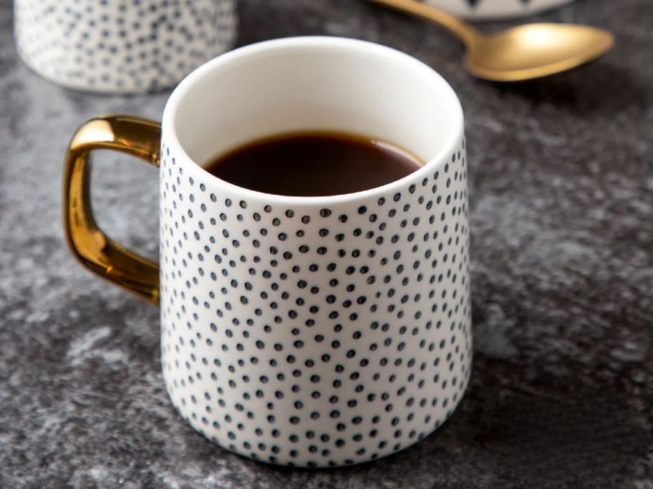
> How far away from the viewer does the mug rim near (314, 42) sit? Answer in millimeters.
Around 444 millimeters.
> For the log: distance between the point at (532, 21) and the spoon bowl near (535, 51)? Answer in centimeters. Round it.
It's about 3 centimeters.
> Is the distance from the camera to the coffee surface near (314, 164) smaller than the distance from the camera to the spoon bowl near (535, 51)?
yes
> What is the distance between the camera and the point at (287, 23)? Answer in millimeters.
Roughly 619 millimeters.
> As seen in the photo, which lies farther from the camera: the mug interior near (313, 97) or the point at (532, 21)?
It's the point at (532, 21).
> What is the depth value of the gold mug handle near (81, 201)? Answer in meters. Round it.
Its depth is about 0.45 meters.
